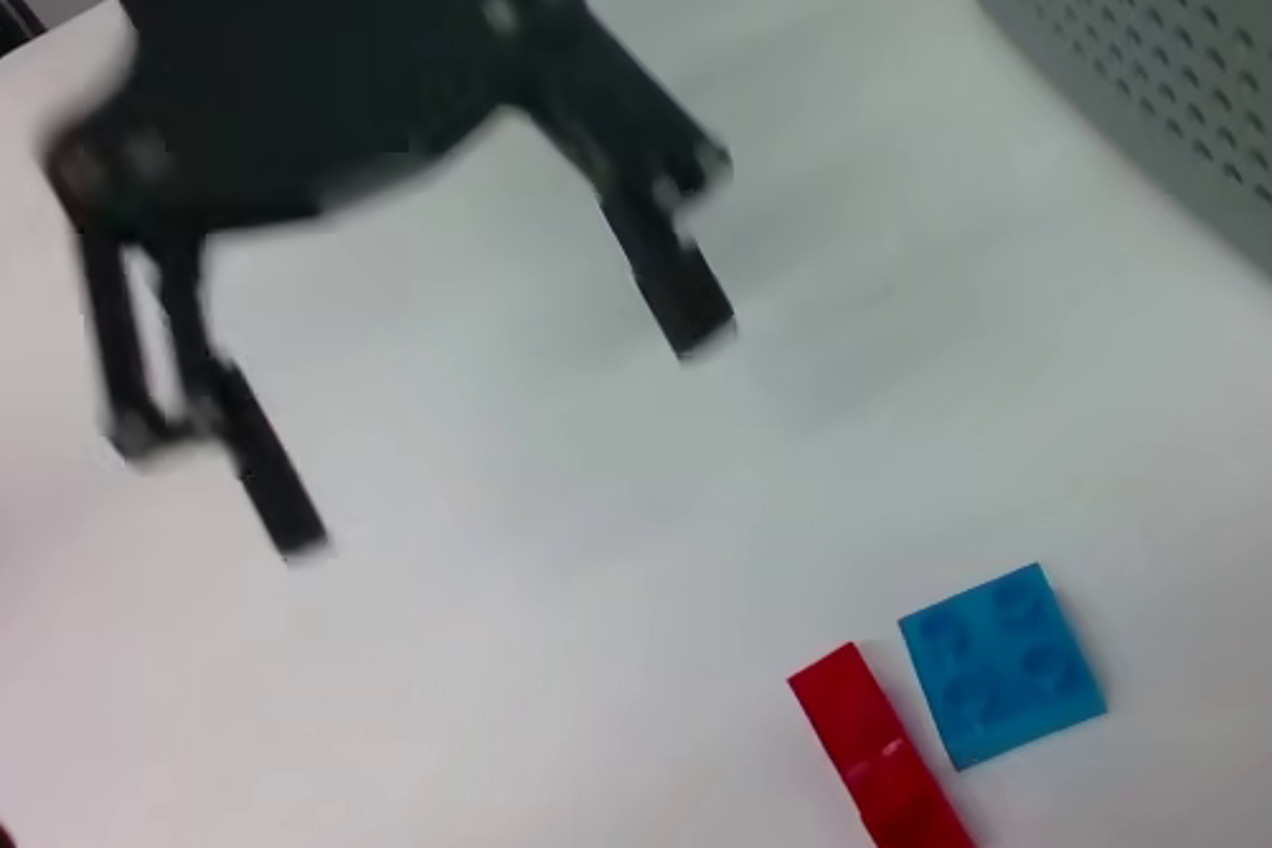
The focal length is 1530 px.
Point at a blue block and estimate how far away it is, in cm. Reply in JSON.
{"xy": [1001, 669], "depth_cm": 30.1}
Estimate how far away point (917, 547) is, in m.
0.337
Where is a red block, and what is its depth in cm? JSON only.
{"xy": [912, 821], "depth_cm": 28.6}
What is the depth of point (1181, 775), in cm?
28.4
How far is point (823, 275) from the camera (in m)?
0.406
